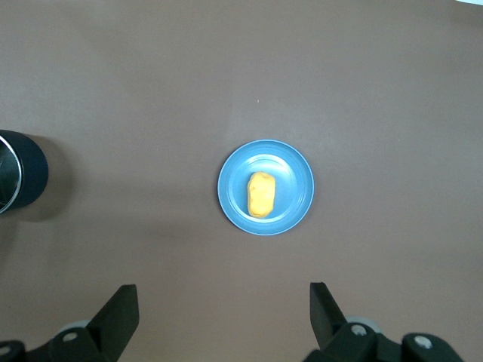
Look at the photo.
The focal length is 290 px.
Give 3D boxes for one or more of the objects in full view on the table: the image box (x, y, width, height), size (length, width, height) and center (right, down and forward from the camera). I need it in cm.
- blue plate: [217, 140, 97, 95], [19.5, 19.2, 1.8], [5.1, 1.4, 60.8] cm

